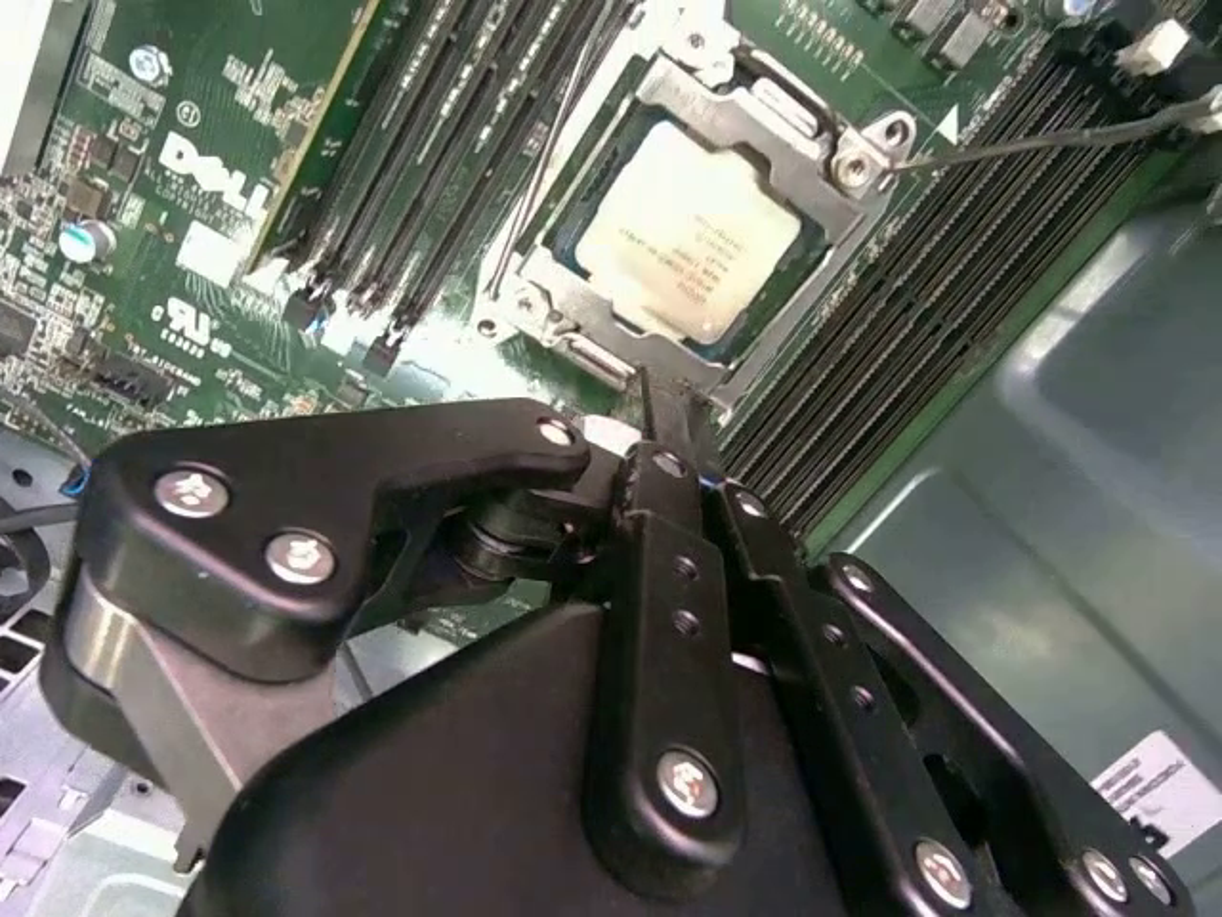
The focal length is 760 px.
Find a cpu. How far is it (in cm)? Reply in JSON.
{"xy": [684, 243], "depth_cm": 18.2}
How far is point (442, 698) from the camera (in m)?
0.067
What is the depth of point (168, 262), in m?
0.186
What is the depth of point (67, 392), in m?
0.200
